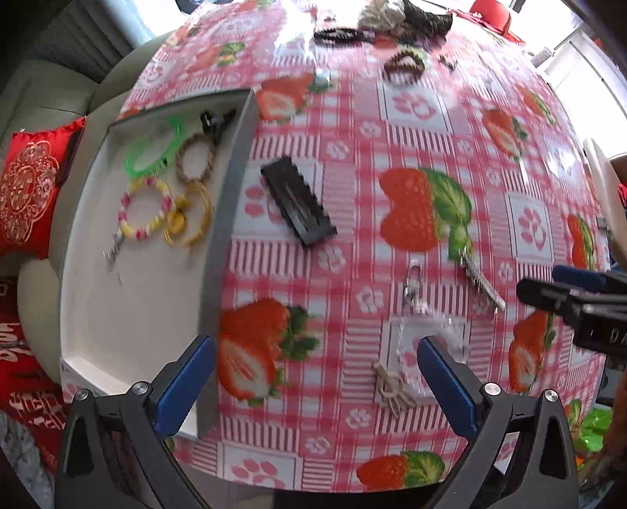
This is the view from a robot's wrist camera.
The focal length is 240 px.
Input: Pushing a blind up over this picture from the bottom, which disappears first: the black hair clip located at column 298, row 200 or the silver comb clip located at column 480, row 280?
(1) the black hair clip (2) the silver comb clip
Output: (2)
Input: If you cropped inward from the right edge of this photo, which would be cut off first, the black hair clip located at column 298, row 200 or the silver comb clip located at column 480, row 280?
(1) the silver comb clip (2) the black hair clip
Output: (1)
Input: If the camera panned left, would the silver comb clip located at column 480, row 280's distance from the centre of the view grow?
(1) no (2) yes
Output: (2)
